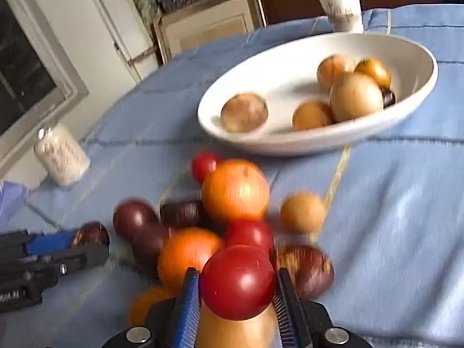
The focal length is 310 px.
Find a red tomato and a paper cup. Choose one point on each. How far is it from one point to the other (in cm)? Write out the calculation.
Red tomato: pixel (238, 279), depth ~ 11.3 cm
Paper cup: pixel (338, 1), depth ~ 40.8 cm
Offset in the image plane ~ 38.2 cm
Depth offset = 40.8 - 11.3 = 29.5 cm
Distance = sqrt(offset in the image plane**2 + depth offset**2) = sqrt(38.2**2 + 29.5**2) = 48.3 cm
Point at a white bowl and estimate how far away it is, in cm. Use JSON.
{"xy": [280, 74], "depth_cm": 38.6}
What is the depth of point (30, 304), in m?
0.150
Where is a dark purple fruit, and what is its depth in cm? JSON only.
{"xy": [134, 213], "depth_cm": 24.5}
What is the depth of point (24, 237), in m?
0.223
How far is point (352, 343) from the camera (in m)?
0.070
